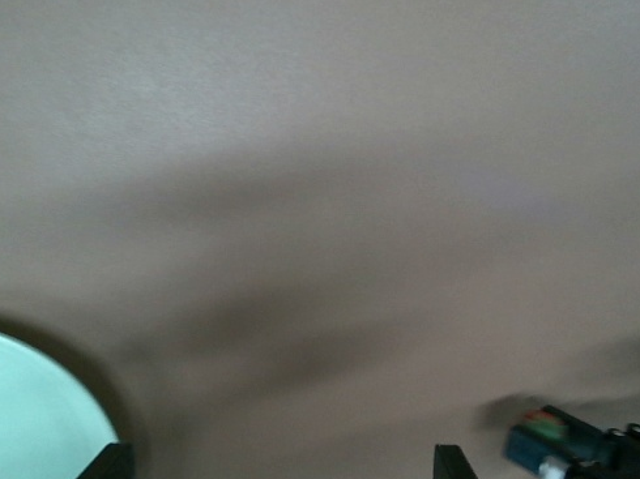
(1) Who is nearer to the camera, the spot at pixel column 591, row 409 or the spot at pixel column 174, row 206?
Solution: The spot at pixel column 174, row 206
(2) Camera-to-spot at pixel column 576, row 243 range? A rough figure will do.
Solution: 33 cm
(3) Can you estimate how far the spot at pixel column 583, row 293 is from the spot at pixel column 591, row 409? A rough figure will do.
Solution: 9 cm
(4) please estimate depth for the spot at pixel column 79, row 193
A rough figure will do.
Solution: 26 cm
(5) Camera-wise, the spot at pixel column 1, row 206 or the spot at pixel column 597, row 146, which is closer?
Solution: The spot at pixel column 1, row 206
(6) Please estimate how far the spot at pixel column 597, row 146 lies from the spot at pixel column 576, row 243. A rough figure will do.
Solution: 6 cm
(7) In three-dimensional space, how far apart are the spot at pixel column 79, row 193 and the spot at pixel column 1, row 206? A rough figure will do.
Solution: 4 cm
